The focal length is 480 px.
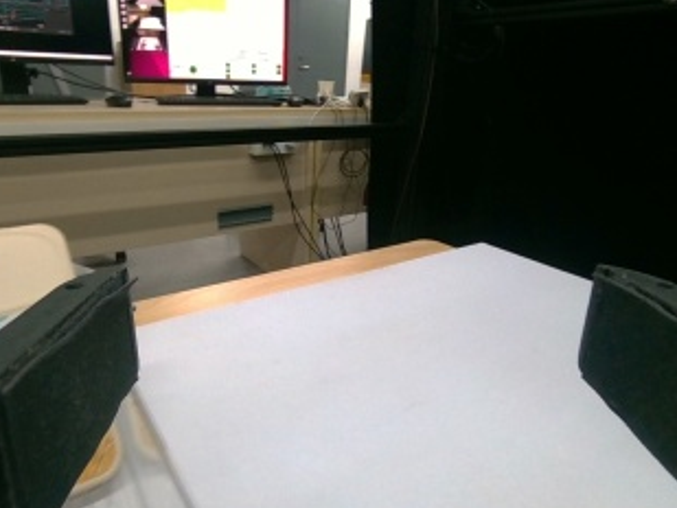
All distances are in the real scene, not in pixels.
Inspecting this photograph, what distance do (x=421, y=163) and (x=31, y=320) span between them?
5.259ft

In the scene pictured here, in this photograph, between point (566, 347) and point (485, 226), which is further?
point (485, 226)

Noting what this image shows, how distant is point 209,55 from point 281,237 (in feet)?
2.51

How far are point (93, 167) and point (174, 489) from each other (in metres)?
1.26

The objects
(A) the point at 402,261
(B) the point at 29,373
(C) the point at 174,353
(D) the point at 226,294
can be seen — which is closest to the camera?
(B) the point at 29,373

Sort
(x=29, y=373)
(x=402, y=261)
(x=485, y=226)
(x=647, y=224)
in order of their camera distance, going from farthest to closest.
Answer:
(x=485, y=226), (x=647, y=224), (x=402, y=261), (x=29, y=373)

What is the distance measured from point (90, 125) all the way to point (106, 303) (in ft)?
4.53

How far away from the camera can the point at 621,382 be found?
0.08 m

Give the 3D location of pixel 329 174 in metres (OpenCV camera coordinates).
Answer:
(-0.037, -0.311, 1.848)

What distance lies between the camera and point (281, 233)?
6.605 ft

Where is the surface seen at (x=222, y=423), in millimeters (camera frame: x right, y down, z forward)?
(-79, 116, 317)

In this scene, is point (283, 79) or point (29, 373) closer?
point (29, 373)

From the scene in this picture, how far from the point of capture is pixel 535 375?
15.74 inches

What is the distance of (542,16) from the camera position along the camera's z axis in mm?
1305

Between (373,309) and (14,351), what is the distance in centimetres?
44.3

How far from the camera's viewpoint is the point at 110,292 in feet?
0.27

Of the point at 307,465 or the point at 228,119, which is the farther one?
the point at 228,119

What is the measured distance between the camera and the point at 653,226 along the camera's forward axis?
1143mm

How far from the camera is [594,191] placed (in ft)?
4.18

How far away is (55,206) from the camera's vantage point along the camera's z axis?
1.28m

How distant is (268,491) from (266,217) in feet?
4.90

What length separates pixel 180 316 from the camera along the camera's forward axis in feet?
1.49

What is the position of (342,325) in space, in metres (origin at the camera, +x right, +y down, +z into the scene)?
(0.003, 0.068, 0.456)
